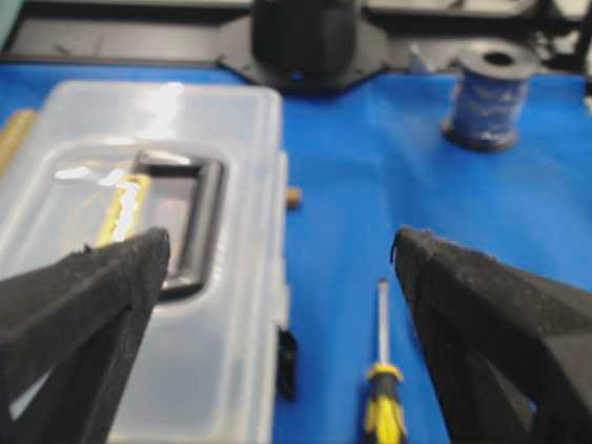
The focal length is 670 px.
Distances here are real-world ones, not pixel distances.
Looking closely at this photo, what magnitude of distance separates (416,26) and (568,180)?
0.333 metres

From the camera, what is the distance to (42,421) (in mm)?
124

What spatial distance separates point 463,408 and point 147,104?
0.370 metres

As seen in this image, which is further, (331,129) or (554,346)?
(331,129)

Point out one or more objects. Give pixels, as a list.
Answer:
- box (218, 324)

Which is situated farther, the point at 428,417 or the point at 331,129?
the point at 331,129

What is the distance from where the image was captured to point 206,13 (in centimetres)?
86.1

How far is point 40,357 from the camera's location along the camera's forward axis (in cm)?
9.7

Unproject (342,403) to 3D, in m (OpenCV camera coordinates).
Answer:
(0.031, 0.122, 0.453)

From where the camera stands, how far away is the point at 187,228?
36.5 cm

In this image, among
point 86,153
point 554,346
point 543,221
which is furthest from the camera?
point 543,221

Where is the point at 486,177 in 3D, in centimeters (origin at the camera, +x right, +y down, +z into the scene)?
(17.8, -4.2, 63.3)

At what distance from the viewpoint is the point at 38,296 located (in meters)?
0.108

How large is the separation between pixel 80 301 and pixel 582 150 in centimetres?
65.1

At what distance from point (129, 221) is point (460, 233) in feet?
1.017

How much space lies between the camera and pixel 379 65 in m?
0.755

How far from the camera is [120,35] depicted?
2.714 feet

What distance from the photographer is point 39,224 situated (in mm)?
372
